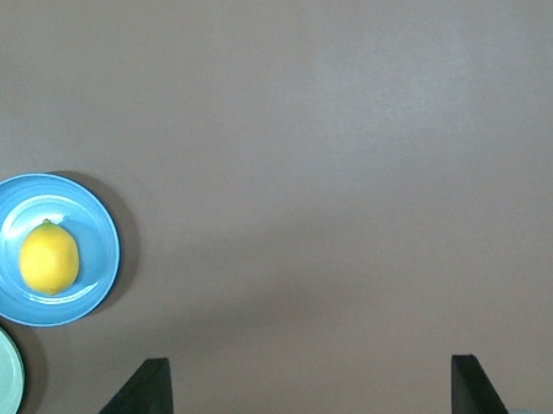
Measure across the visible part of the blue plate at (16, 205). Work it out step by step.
True span ~ 19.6 cm
Edge pixels: (40, 174), (40, 325)
Span in pixels = 325 - 174 = 151 px
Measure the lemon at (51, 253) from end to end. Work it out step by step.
True span ~ 7.9 cm
Edge pixels: (34, 289), (64, 229)
Span in pixels = sqrt((64 - 34)**2 + (289 - 229)**2) = 67 px
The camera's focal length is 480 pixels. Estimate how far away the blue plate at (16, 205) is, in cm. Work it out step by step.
Depth = focal length * true span / span in pixels = 480 * 19.6 / 151 = 62.3 cm
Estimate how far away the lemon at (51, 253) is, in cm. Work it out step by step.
Depth = focal length * true span / span in pixels = 480 * 7.9 / 67 = 56.6 cm
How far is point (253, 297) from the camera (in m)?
0.636
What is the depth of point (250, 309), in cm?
63.7
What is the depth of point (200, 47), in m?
0.613
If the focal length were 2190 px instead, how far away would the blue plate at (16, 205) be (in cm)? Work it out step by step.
Depth = focal length * true span / span in pixels = 2190 * 19.6 / 151 = 284.3 cm
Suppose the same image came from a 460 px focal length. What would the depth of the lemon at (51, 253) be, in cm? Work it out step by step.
Depth = focal length * true span / span in pixels = 460 * 7.9 / 67 = 54.2 cm
